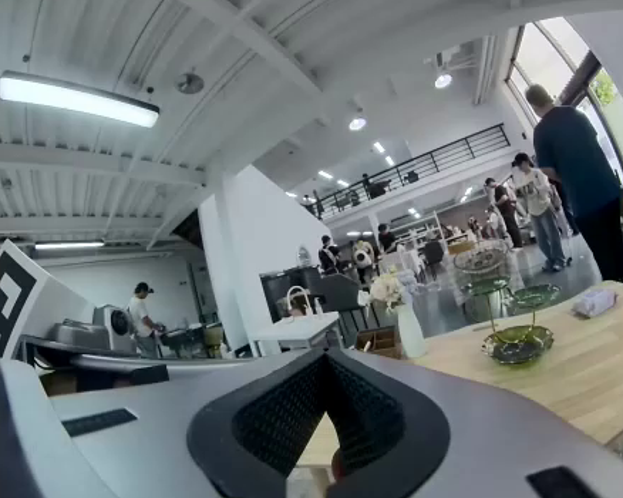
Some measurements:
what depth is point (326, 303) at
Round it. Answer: Around 2.32 metres.
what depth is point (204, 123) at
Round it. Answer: Around 1.85 metres.
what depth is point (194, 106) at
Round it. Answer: Around 1.60 metres.
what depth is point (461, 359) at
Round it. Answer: Around 0.63 metres.
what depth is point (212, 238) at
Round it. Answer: Around 3.03 metres.
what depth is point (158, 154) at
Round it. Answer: Around 2.04 metres.
